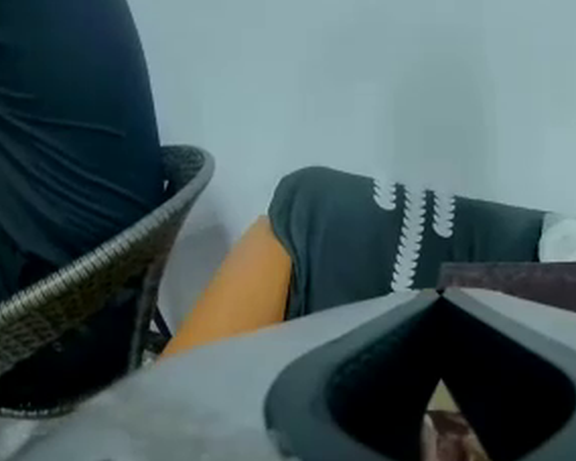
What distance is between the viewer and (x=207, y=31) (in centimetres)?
56.5

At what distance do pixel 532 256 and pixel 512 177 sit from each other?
0.188 meters

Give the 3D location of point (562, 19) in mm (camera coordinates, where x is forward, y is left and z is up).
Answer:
(383, -587, 458)

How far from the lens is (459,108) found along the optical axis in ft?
1.721

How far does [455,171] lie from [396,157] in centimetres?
13.5

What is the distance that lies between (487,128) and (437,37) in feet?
0.757

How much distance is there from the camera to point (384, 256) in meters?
0.579

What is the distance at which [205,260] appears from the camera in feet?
2.438

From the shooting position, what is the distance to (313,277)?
1.919ft

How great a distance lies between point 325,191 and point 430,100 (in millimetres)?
282

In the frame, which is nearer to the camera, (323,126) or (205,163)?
(205,163)

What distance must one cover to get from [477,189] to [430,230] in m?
0.156

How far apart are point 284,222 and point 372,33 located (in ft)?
1.299

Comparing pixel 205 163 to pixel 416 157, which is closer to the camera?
pixel 205 163

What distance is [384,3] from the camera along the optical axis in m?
0.474

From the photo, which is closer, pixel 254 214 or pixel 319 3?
pixel 319 3

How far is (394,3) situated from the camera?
1.540 ft

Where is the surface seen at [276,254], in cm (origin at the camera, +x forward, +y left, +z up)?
(53.1, 1.8, -3.8)

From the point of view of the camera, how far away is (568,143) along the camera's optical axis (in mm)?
497

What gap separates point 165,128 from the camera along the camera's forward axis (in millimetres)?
656

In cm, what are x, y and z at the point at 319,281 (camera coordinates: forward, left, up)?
(58.6, -5.3, -9.1)
